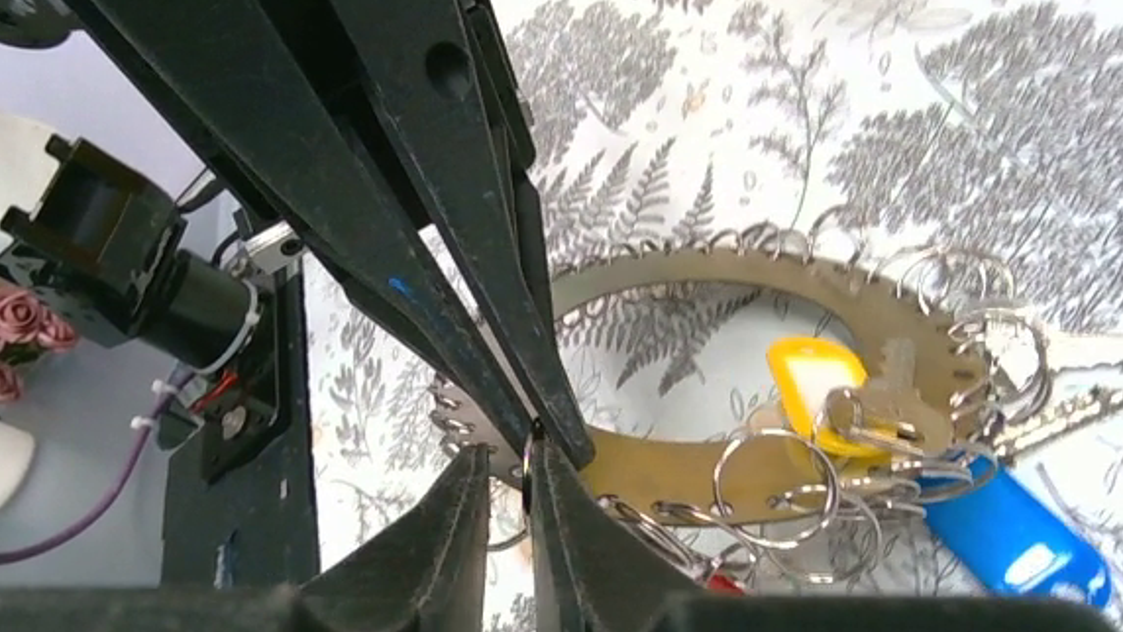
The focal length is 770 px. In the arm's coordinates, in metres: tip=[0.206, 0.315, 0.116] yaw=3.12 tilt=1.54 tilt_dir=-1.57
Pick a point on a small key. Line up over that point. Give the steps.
Small key: at (888, 401)
Where the gripper would land: (737, 609)
Offset right in the picture ≈ 0.061 m
Offset up in the picture ≈ 0.019 m
Picture right, in the arm's axes = (cos(yaw), sin(yaw)) = (cos(3.12), sin(3.12)) = (-1.000, 0.022)
Picture up, in the arm's axes = (-sin(yaw), cos(yaw)) = (-0.022, -1.000)
Move = offset right * picture right + offset up * picture up = 0.061 * (-1.000, 0.022) + 0.019 * (-0.022, -1.000) = (-0.061, -0.018) m
Target = tip + move = (0.206, 0.315) + (-0.061, -0.018) = (0.145, 0.297) m
Distance to move = sqrt((-0.061)^2 + (-0.018)^2) = 0.064 m
Lined up before moving (within 0.02 m)? 0.064 >= 0.02, so no
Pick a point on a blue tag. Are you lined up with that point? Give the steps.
Blue tag: at (1014, 544)
Where the gripper would land: (737, 609)
Offset right in the picture ≈ 0.070 m
Offset up in the picture ≈ -0.005 m (measured parallel to the ground, though from here the point appears above the landing spot)
Picture right, in the arm's axes = (cos(yaw), sin(yaw)) = (cos(3.12), sin(3.12)) = (-1.000, 0.022)
Picture up, in the arm's axes = (-sin(yaw), cos(yaw)) = (-0.022, -1.000)
Move = offset right * picture right + offset up * picture up = 0.070 * (-1.000, 0.022) + (-0.005) * (-0.022, -1.000) = (-0.070, 0.007) m
Target = tip + move = (0.206, 0.315) + (-0.070, 0.007) = (0.136, 0.322) m
Distance to move = sqrt((-0.070)^2 + 0.007^2) = 0.070 m
Lined up (within 0.02 m)? 0.070 >= 0.02, so no
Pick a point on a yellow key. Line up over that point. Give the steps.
Yellow key: at (809, 368)
Where the gripper would land: (737, 609)
Offset right in the picture ≈ 0.046 m
Offset up in the picture ≈ 0.035 m
Picture right, in the arm's axes = (cos(yaw), sin(yaw)) = (cos(3.12), sin(3.12)) = (-1.000, 0.022)
Picture up, in the arm's axes = (-sin(yaw), cos(yaw)) = (-0.022, -1.000)
Move = offset right * picture right + offset up * picture up = 0.046 * (-1.000, 0.022) + 0.035 * (-0.022, -1.000) = (-0.047, -0.034) m
Target = tip + move = (0.206, 0.315) + (-0.047, -0.034) = (0.159, 0.281) m
Distance to move = sqrt((-0.047)^2 + (-0.034)^2) = 0.058 m
Lined up before moving (within 0.02 m)? 0.058 >= 0.02, so no
